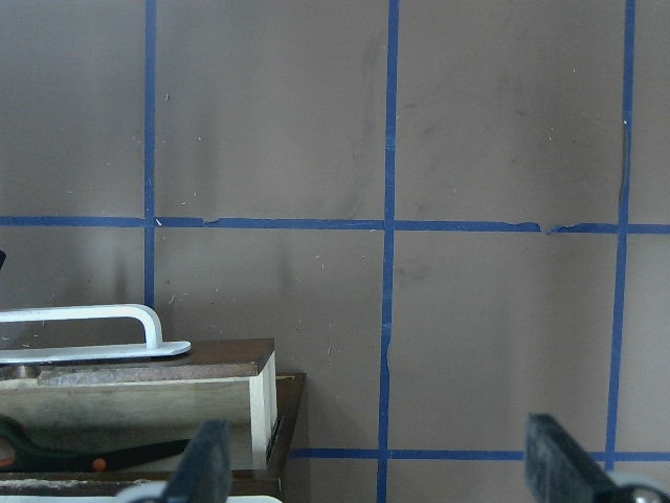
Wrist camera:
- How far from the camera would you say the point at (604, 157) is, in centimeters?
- 49.3 cm or so.
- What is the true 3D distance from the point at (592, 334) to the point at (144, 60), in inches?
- ~21.1 in
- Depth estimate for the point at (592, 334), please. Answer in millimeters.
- Roughly 505 mm from the viewpoint.
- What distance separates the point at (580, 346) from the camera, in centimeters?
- Estimated at 50.6 cm.
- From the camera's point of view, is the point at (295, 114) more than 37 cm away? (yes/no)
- yes
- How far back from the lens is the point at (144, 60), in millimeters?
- Depth: 486 mm.
